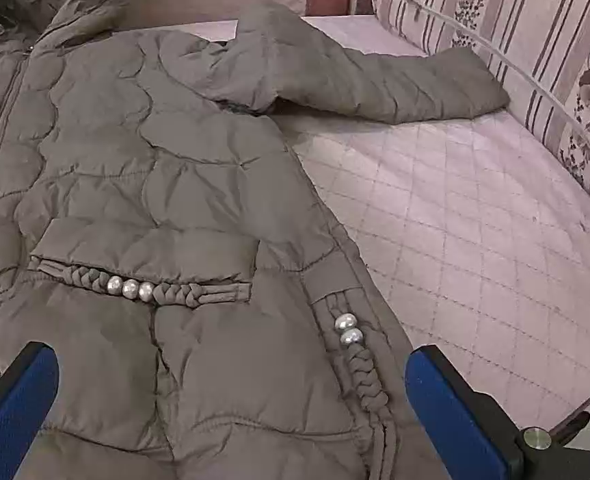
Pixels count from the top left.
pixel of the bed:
<464, 231>
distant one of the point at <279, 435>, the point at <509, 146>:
the point at <509, 146>
